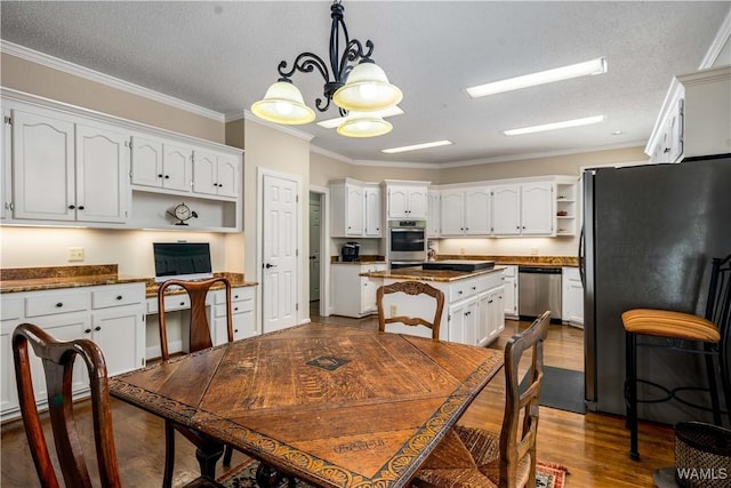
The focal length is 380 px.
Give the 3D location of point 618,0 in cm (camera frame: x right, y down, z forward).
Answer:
(160, -154, 238)

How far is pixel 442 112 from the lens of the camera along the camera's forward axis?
442 cm

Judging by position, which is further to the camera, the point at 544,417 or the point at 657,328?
the point at 544,417

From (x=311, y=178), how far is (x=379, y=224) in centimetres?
152

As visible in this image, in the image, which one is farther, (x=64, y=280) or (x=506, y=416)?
(x=64, y=280)

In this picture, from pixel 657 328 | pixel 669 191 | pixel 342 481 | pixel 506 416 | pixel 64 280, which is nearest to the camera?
pixel 342 481

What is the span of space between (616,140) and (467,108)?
9.56 feet

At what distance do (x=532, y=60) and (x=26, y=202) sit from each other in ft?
13.5

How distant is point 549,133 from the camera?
206 inches

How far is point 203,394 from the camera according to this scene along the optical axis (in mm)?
1229

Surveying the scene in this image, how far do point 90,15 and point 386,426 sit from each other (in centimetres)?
321

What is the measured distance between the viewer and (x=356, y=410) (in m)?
1.12

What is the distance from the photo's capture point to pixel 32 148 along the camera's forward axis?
2.82m

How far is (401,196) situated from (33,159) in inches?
195

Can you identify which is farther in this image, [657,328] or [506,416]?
[657,328]

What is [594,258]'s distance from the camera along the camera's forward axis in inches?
110

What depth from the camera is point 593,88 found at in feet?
12.2

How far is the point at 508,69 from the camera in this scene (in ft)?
10.8

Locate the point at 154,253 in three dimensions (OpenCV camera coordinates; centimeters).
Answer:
(-216, 9, 386)

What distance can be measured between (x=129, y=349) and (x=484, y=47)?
379 cm

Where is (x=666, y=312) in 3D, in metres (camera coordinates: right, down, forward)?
(1.85, 0.42, 2.30)

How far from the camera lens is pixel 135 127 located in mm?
3438

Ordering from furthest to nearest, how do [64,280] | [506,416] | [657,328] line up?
[64,280]
[657,328]
[506,416]
